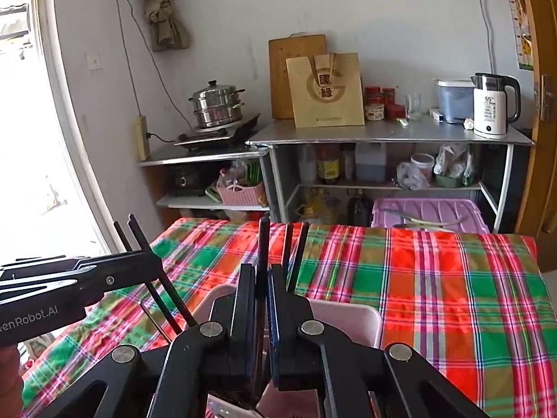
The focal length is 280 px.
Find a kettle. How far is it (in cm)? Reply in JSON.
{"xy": [492, 120], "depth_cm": 72.3}
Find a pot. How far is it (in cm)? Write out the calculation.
Position in the image: (217, 106)
Endpoints: (193, 109), (239, 97)
Size in the image = sqrt((239 - 193)^2 + (109 - 97)^2) = 48 px
True size ≈ 23.2 cm
Depth = focal length * true size / size in the image = 280 * 23.2 / 48 = 135.3 cm
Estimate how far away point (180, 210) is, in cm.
168.1
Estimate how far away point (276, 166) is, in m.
1.18
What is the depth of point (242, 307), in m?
0.09
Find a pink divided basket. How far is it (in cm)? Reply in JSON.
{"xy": [291, 412], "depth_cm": 23.4}
